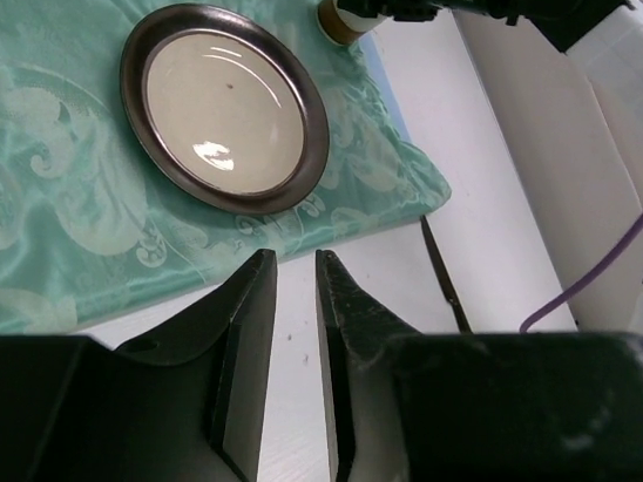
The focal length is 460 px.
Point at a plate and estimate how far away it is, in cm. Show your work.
Pixel: (225, 109)
Edges: (139, 24), (308, 193)
Size in the image = √((308 - 139)² + (193 - 24)²) = 239 px
True size ≈ 21.9 cm
Depth = focal length × true size / size in the image = 460 × 21.9 / 239 = 42.2 cm
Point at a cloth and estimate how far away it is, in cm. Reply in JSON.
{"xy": [63, 232], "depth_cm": 33.4}
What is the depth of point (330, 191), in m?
0.513
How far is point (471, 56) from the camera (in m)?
0.858
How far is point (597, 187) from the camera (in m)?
0.776
